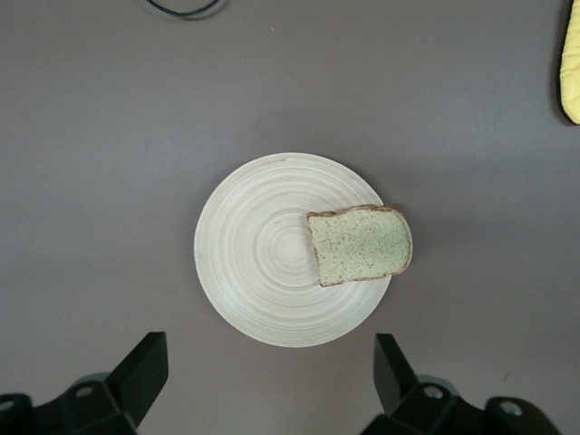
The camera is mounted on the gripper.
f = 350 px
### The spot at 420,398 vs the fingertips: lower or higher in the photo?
lower

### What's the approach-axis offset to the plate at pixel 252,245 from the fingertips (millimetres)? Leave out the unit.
395

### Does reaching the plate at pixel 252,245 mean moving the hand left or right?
left

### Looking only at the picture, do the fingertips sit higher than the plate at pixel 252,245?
no

